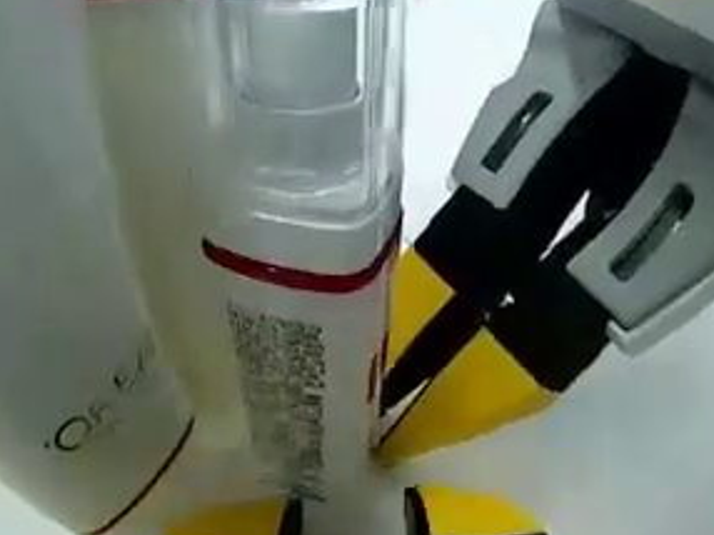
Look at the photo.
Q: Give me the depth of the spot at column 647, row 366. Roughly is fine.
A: 17 centimetres
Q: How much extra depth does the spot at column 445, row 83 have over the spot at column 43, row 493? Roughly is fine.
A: 28 centimetres
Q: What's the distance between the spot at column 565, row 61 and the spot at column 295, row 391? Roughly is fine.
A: 11 centimetres
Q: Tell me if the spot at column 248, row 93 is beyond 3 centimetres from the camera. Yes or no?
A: yes
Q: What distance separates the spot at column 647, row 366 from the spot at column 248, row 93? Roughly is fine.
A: 17 centimetres
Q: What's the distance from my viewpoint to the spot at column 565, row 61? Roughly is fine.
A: 13 centimetres
